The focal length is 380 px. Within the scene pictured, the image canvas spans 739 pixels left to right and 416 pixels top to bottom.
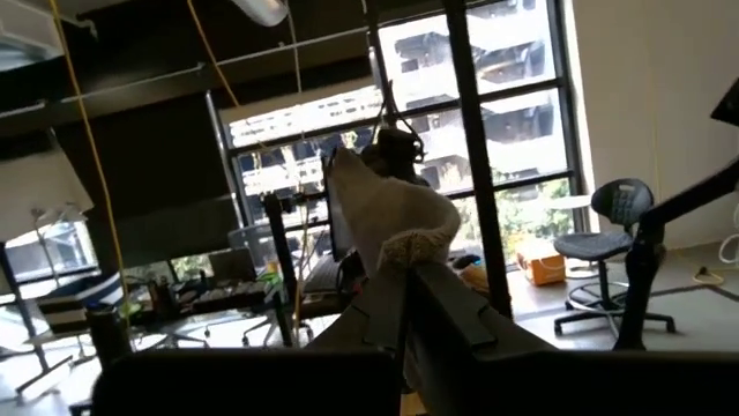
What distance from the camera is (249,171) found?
11.241 ft

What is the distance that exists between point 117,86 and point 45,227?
1400 mm

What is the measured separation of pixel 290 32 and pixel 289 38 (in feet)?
0.152

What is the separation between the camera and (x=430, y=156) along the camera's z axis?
11.174ft

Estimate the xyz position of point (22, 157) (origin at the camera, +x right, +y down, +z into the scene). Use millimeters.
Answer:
(-3013, -459, 3182)

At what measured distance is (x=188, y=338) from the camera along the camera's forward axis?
3.280 metres

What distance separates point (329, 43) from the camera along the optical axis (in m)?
3.063

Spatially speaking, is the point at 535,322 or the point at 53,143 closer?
the point at 535,322

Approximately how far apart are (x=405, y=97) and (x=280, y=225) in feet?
7.909

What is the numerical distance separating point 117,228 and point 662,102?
15.136 feet

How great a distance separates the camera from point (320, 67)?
3.236m

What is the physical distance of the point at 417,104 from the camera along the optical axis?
335.3cm

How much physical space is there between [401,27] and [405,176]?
3112 mm

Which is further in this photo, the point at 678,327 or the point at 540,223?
the point at 540,223

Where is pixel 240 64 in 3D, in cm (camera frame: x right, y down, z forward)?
(-109.7, -122.0, 309.0)

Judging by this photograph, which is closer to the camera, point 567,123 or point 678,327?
point 678,327

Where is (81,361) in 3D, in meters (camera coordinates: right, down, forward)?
(-2.507, 1.290, 3.180)

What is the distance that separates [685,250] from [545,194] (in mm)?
1201

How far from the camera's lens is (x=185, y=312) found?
210.5cm

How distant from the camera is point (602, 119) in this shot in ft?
9.386

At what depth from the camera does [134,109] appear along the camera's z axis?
3.174 m
